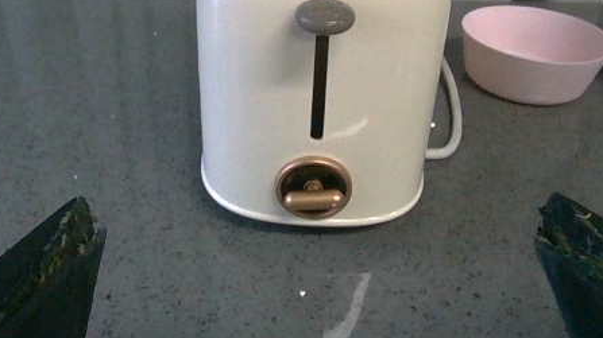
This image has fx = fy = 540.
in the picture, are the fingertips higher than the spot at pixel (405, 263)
Yes.
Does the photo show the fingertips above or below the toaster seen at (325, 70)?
The fingertips appear below the toaster seen at (325, 70) in the photo.
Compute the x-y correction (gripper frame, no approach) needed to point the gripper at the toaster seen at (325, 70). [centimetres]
To center the toaster seen at (325, 70) on the tool axis, the gripper moves 2.1 cm to the right and 4.5 cm down.
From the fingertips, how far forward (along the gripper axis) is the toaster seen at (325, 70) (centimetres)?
Around 13.9 cm forward.
